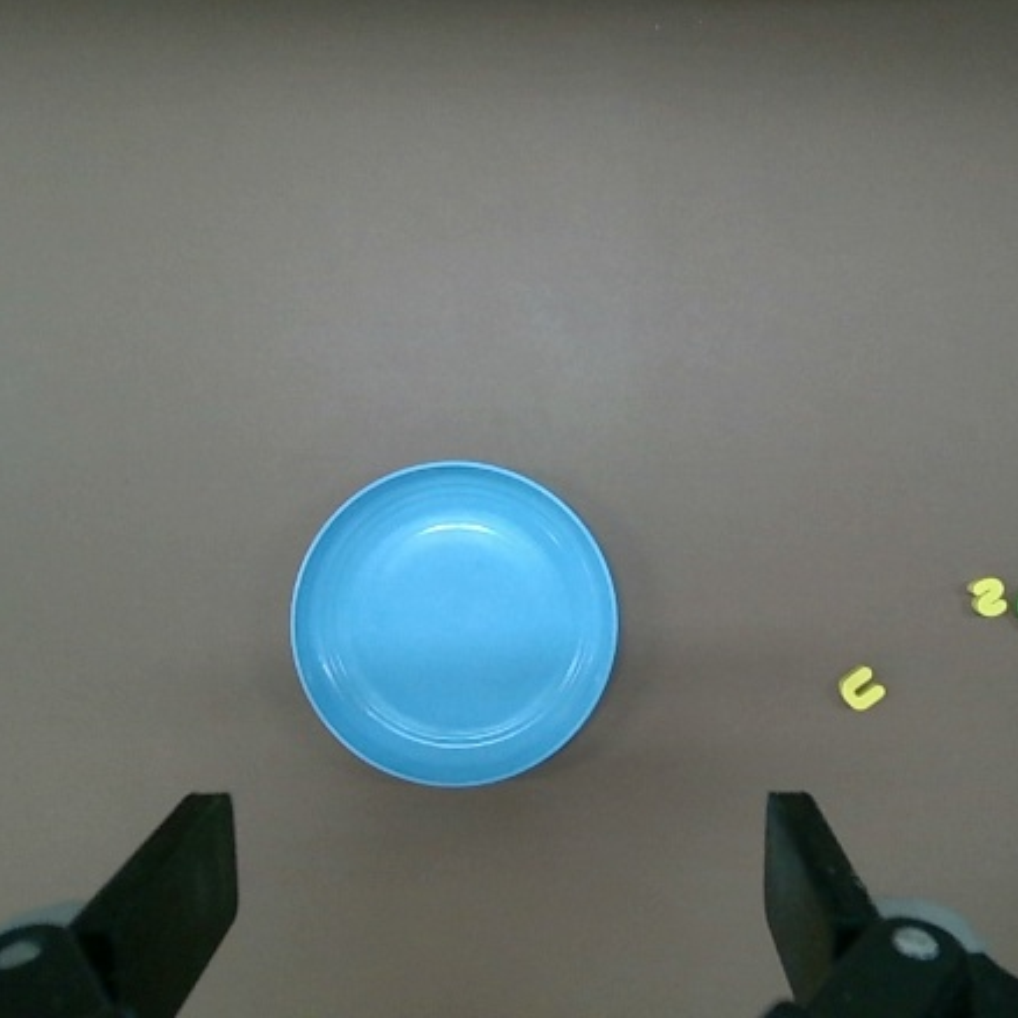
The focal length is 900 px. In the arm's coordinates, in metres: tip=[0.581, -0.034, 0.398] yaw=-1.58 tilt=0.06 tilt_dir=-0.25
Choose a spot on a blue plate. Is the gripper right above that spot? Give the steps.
Blue plate: at (452, 617)
Spot straight below the gripper: (536, 550)
Gap right in the image: about -0.054 m
Gap up in the image: about -0.040 m
Image right, in the arm's axes = (cos(yaw), sin(yaw)) = (cos(-1.58), sin(-1.58)) = (-0.009, -1.000)
Image up, in the arm's axes = (-sin(yaw), cos(yaw)) = (1.000, -0.009)
Move = gap right * image right + gap up * image up = -0.054 * (-0.009, -1.000) + (-0.040) * (1.000, -0.009) = (-0.040, 0.054) m
Target = tip + move = (0.581, -0.034) + (-0.040, 0.054) = (0.541, 0.020) m
Distance to move = sqrt((-0.040)^2 + 0.054^2) = 0.067 m
Lined up (within 0.02 m)? 0.067 >= 0.02, so no
